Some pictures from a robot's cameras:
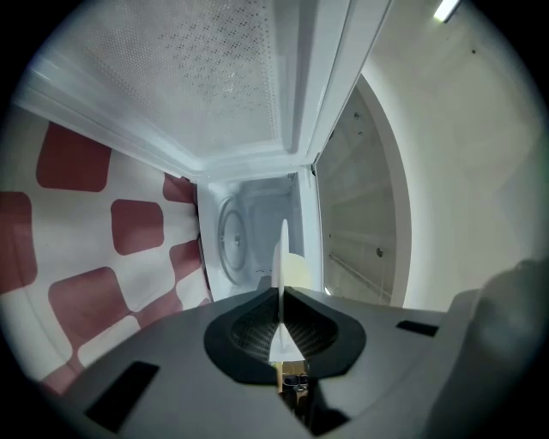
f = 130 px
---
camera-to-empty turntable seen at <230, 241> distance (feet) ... 1.0
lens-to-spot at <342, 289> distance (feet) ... 15.0
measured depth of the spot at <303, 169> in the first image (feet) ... 0.7
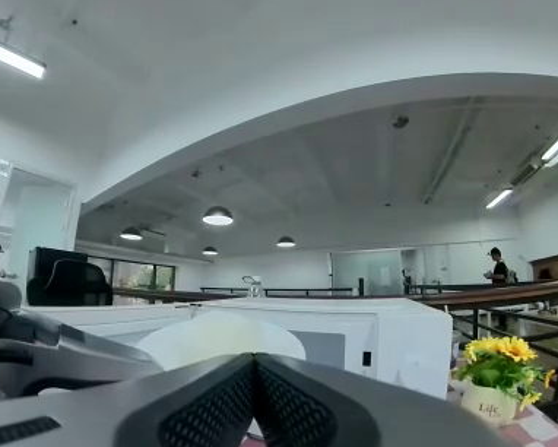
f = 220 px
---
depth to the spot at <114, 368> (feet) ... 0.3
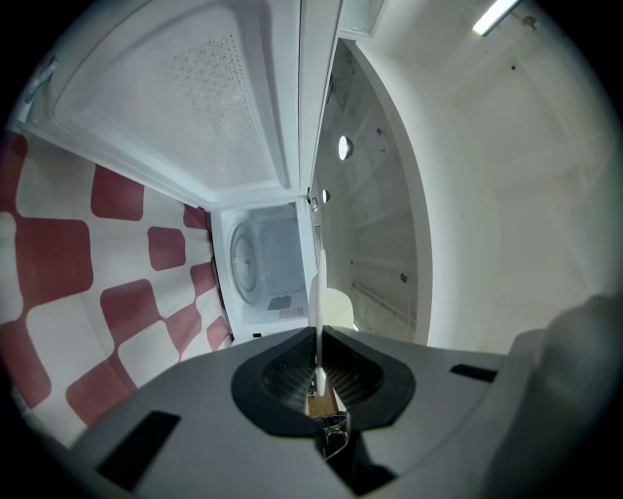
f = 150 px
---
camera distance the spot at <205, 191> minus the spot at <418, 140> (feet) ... -3.0
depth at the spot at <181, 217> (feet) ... 0.7
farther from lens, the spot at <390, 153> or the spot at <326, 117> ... spot at <326, 117>
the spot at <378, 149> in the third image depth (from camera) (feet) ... 10.2
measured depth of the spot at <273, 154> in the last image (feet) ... 0.6
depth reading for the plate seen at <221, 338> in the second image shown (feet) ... 0.5
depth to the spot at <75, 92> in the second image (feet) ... 7.2
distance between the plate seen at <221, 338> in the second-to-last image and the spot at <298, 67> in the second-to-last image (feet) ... 5.9
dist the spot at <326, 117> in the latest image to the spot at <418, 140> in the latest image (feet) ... 16.7
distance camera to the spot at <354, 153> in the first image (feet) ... 10.4
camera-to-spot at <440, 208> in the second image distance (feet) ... 16.0
